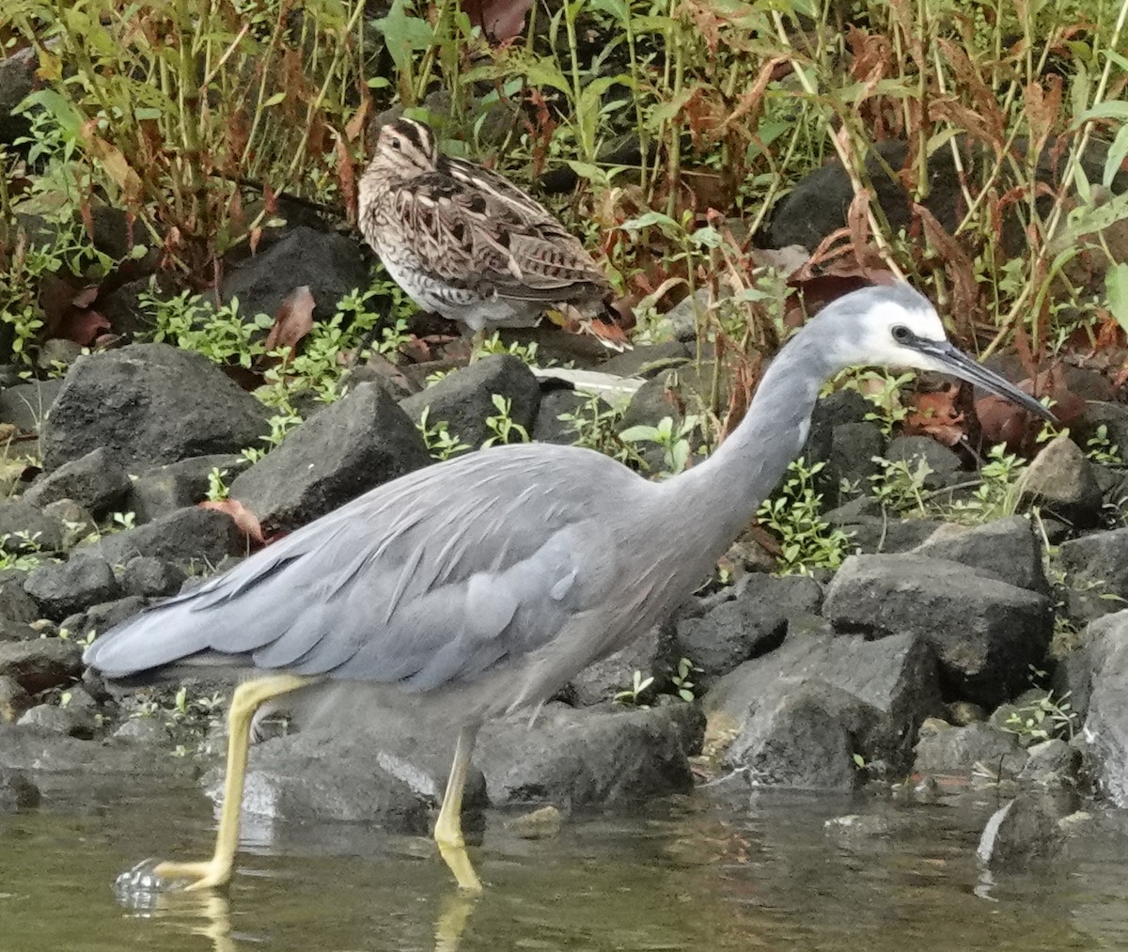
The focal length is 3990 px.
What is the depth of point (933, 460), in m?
14.328
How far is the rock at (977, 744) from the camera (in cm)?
1147.7
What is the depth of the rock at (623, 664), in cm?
1220.3
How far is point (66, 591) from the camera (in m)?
13.180
